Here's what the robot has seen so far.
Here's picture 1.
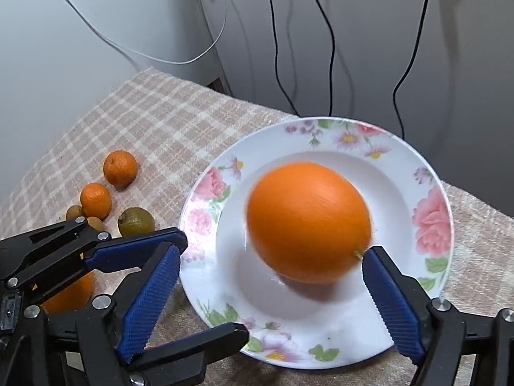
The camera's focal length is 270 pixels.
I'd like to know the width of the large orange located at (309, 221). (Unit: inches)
2.5 inches.
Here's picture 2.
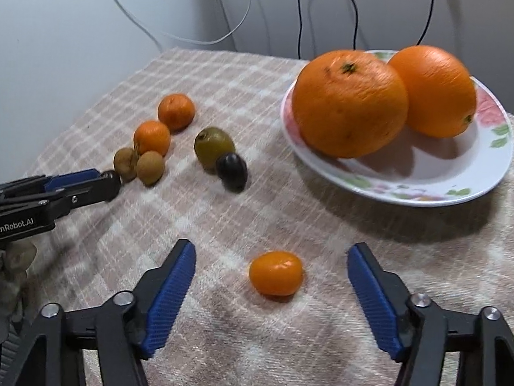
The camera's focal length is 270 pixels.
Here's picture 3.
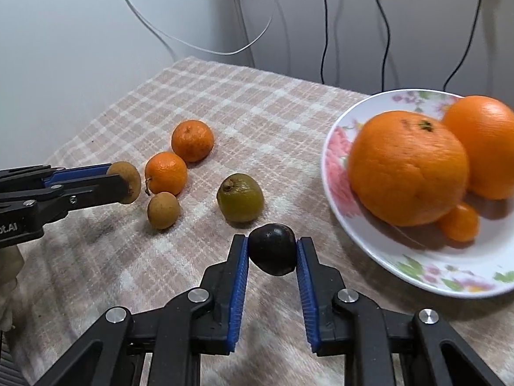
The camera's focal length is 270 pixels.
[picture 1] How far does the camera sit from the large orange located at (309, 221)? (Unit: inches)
4.6 inches.
